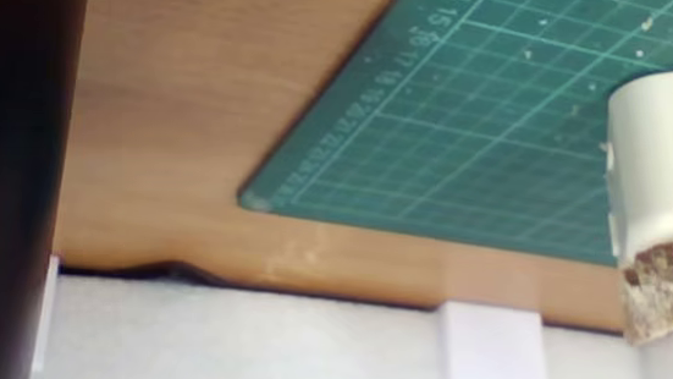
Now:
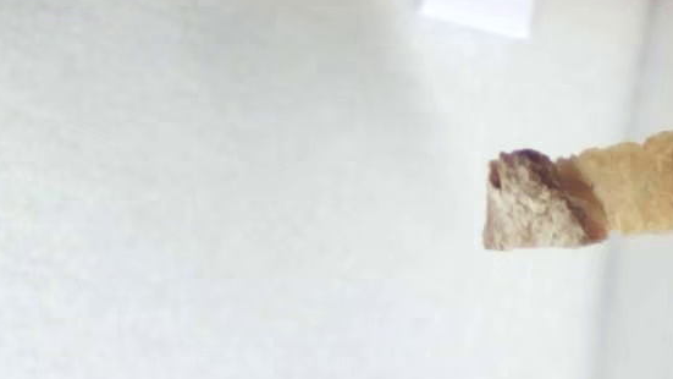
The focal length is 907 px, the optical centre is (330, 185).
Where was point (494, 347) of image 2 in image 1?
out of view
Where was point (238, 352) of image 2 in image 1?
out of view
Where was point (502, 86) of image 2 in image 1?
out of view
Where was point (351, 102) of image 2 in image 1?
out of view
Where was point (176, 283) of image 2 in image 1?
out of view
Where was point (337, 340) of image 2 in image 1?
out of view
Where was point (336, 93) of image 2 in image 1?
out of view
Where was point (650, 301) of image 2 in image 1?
out of view
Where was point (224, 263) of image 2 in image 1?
out of view
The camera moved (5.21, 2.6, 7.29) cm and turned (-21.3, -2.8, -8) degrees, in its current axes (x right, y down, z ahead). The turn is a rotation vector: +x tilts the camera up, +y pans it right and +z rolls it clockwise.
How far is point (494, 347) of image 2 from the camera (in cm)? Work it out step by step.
In image 1: out of view, so can't triangulate
Depth by eye ≈ 57.0 cm
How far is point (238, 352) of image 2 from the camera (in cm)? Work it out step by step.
In image 1: out of view, so can't triangulate
Depth by eye ≈ 51.3 cm
